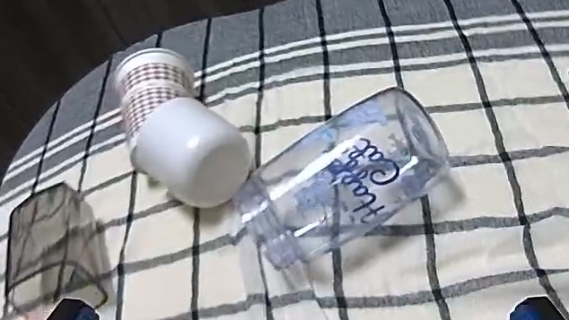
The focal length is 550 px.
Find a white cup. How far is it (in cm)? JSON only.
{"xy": [193, 150], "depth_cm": 37.0}
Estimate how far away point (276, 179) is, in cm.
31.8
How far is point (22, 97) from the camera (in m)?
1.278
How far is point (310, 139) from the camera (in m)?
0.326
